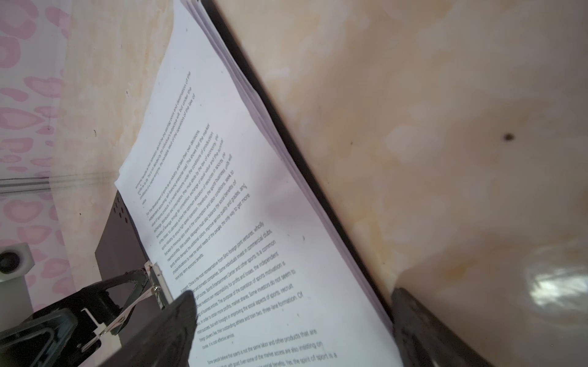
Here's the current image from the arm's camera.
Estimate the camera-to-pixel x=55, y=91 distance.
Maybe 17.6 inches.
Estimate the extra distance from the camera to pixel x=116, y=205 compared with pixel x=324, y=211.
Pixel x=116, y=205 is 7.3 inches farther back.
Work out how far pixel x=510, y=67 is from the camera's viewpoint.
It's about 2.7 inches away.
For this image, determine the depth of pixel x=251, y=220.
I'd say 5.4 inches.
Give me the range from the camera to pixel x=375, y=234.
It's 3.9 inches away.
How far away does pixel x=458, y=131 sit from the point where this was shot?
The depth is 3.1 inches.
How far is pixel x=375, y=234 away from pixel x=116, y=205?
My estimate is 14.0 inches.
